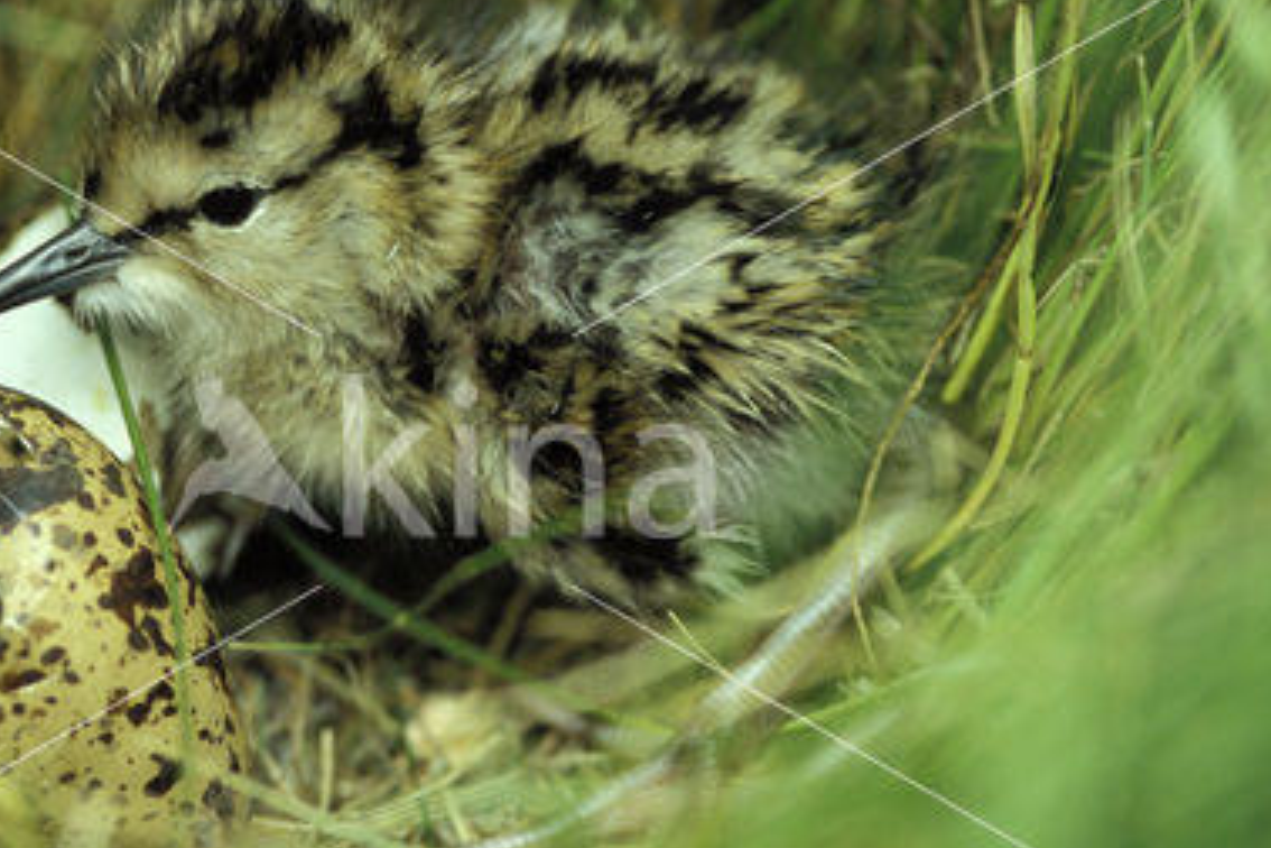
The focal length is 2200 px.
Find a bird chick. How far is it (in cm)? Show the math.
Position in the image: (482, 274)
Edge pixels: (85, 173), (865, 368)
Size in the image = sqrt((865 - 85)^2 + (368 - 173)^2) = 804 px
Actual size: about 6.1 cm
Depth = focal length * actual size / size in the image = 2200 * 6.1 / 804 = 16.7 cm
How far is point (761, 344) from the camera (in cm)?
16.2
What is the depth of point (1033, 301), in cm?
16.4
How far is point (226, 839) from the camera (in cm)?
16.1
